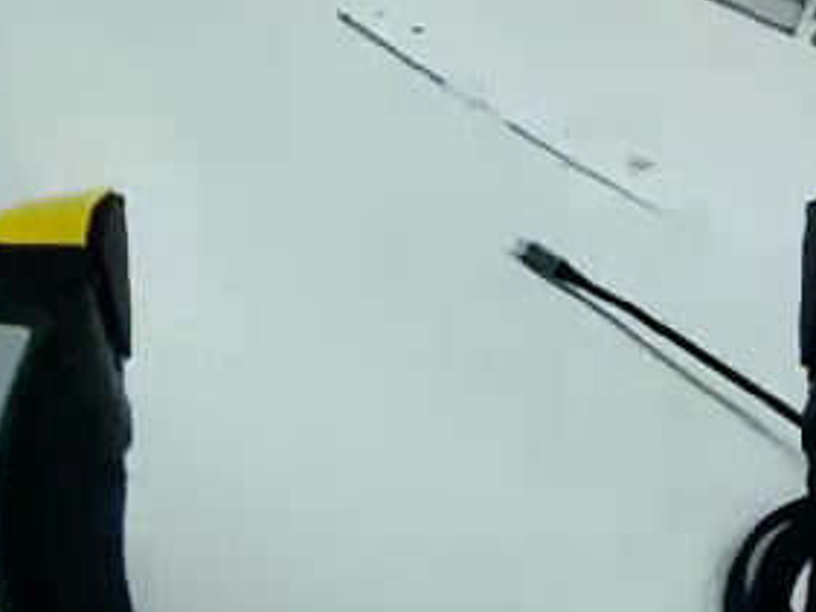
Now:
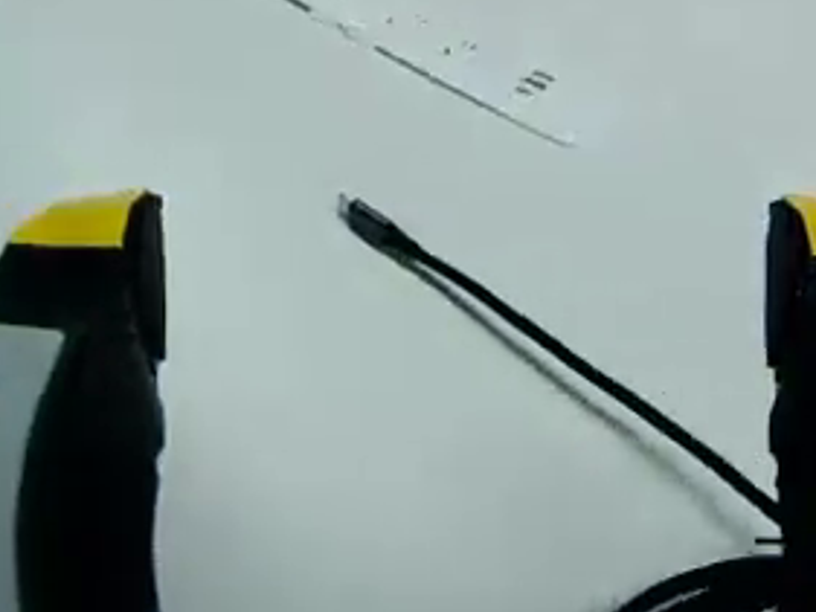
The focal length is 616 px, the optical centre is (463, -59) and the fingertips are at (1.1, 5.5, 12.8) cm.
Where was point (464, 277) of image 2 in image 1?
[624, 302]
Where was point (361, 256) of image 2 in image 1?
[526, 286]
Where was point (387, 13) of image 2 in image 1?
[512, 94]
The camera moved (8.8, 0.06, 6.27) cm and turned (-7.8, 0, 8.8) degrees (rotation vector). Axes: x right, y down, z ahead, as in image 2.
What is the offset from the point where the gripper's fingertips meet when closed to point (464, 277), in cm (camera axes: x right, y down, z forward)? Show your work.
Same point in image 1: (624, 302)
Lens distortion: too large to triangulate
Depth by eye ≈ 18.1 cm
Right of the camera ≈ 0.0 cm
Down from the camera ≈ 11.1 cm
From the fingertips = (right, down, depth) − fingertips = (0.0, 11.1, 18.1) − (1.1, 5.5, 12.8) = (-1.1, 5.6, 5.3) cm
Between the fingers? no
